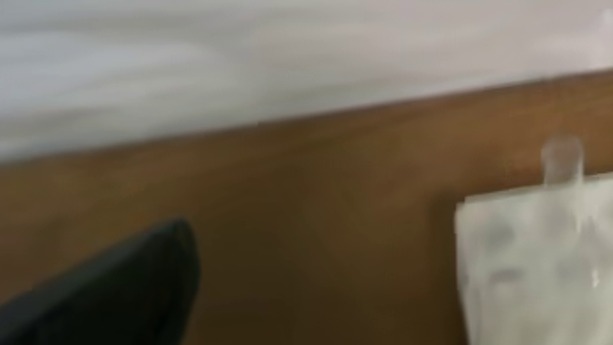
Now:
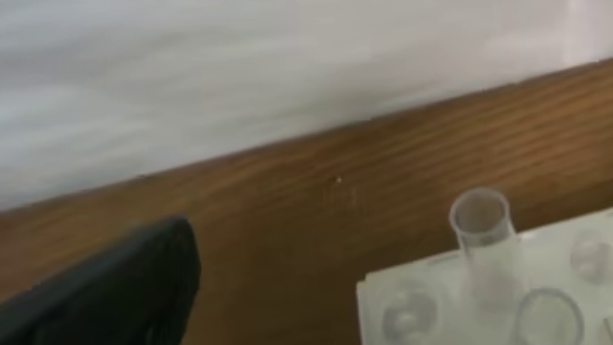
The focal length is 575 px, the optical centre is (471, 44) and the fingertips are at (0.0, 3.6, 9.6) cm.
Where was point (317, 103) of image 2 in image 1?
[389, 78]
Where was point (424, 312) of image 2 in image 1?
[505, 233]
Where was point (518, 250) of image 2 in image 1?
[581, 190]
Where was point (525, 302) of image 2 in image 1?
[585, 229]
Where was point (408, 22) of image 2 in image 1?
[476, 19]
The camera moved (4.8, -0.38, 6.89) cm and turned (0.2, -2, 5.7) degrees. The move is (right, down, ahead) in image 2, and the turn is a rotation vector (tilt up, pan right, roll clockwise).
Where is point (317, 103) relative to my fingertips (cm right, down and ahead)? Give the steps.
Match in image 1: (389, 78)
Lens distortion: small
Without the rotation = (389, 78) rotated by (-0.2, 2, -5.7) degrees = (413, 87)
Disparity in x = 413 - 317 = 96 px
Pixels from centre = 413 - 471 = -58 px
Depth = (focal length * move right - pixels from centre * move ahead) / disparity = (575 * 4.8 - (-58) * 6.89) / 96 = (2760 - (-399.62)) / 96 = 3159.62 / 96 = 32.9 cm
Right of the camera = (x - centre x) * depth / focal length = (317 - 471) * 32.9 / 575 = -8.8 cm
Down from the camera = (y - centre y) * depth / focal length = (103 - 44) * 32.9 / 575 = 3.4 cm
Offset = (right, down, depth) - fingertips = (-8.8, 3.4, 32.9) - (0.0, 3.6, 9.6) = (-8.8, -0.2, 23.3) cm
Between the fingers? no
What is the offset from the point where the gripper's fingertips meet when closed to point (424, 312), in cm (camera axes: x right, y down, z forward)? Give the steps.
Match in image 1: (505, 233)
Lens distortion: small
Without the rotation = (505, 233) rotated by (-0.2, 2, -5.7) degrees = (544, 231)
Disparity in x = 544 - 424 = 120 px
Pixels from centre = 544 - 471 = 73 px
Depth = (focal length * move right - pixels from centre * move ahead) / disparity = (575 * 4.8 - 73 * 6.89) / 120 = (2760 - 502.97) / 120 = 2257.03 / 120 = 18.8 cm
Right of the camera = (x - centre x) * depth / focal length = (424 - 471) * 18.8 / 575 = -1.5 cm
Down from the camera = (y - centre y) * depth / focal length = (312 - 44) * 18.8 / 575 = 8.8 cm
Offset = (right, down, depth) - fingertips = (-1.5, 8.8, 18.8) - (0.0, 3.6, 9.6) = (-1.5, 5.2, 9.2) cm
Between the fingers? no
